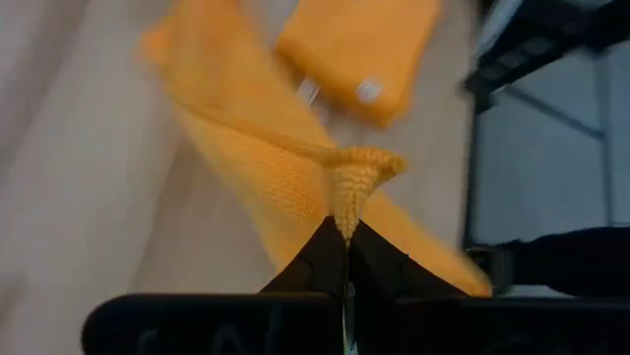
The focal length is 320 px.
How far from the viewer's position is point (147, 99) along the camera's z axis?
292mm

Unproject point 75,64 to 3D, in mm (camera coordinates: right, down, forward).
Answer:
(-212, -101, 276)

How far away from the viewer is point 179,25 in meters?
0.300

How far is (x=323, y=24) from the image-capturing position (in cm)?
33.8

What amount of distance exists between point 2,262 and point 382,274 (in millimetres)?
302

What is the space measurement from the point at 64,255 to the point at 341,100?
28.8 centimetres

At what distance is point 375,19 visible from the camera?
1.190 ft

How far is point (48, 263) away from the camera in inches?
9.60

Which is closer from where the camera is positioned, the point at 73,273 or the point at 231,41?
the point at 73,273

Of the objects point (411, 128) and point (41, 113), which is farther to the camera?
point (411, 128)

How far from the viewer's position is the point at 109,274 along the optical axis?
25.6 cm

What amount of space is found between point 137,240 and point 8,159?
0.372 feet

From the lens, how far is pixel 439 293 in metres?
0.059

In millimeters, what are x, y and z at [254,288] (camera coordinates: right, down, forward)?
(-59, 100, 295)

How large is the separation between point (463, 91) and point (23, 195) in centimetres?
49.2

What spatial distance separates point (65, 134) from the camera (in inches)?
10.37
